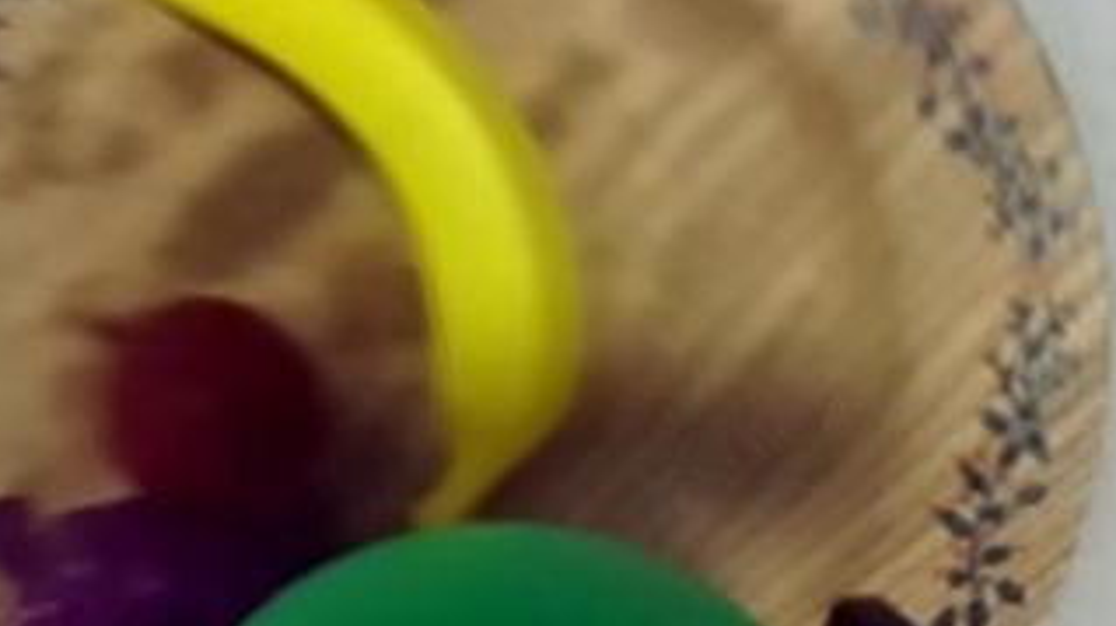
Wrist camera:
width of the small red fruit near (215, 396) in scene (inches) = 2.0
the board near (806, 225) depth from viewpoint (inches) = 12.3
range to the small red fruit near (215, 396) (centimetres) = 29.6
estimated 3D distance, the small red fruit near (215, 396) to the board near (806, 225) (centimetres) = 14.2
